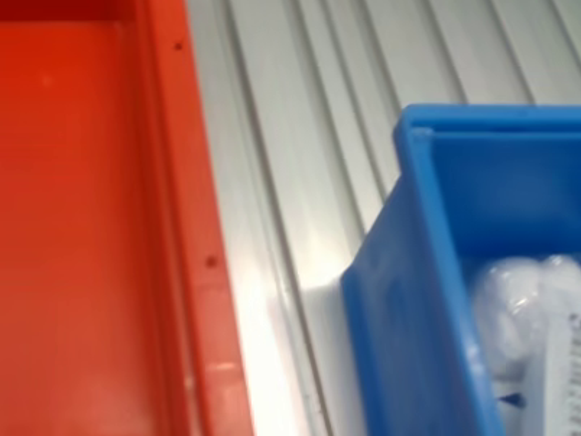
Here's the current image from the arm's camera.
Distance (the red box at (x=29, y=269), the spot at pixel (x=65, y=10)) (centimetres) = 14.3
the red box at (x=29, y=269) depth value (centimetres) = 39.4
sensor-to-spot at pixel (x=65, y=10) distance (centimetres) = 45.3
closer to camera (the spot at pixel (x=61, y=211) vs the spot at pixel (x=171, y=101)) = spot at pixel (x=171, y=101)
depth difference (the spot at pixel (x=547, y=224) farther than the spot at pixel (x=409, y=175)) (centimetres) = 8.5
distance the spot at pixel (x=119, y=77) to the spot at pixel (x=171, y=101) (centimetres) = 10.5
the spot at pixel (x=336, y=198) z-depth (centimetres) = 44.3
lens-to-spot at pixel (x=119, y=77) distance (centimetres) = 45.0
